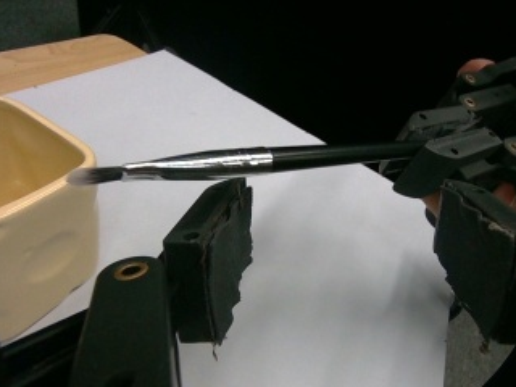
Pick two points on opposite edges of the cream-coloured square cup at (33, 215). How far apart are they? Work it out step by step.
Physical size ≈ 12.8 cm
Opposite edges: (33, 112), (33, 323)
Apparent size = 323 - 112 = 211 px
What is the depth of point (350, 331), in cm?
30.7
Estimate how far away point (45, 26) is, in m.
1.516
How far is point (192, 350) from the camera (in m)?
0.247
